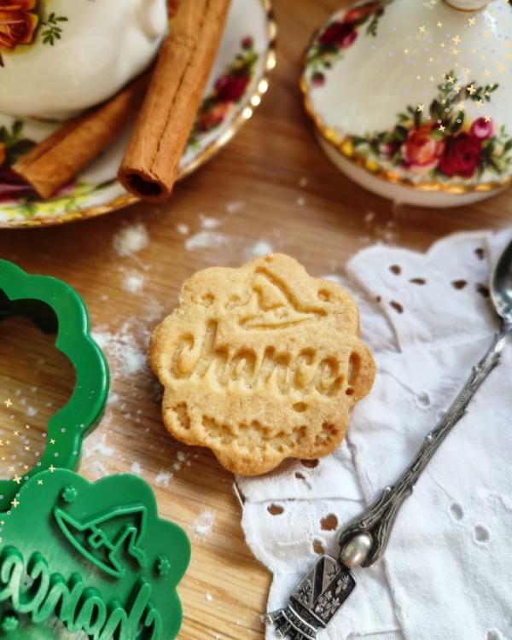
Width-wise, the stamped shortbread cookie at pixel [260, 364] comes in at 0.059 m.
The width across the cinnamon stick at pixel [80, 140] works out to 0.014 m.
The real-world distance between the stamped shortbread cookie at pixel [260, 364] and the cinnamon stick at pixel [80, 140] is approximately 0.090 m.
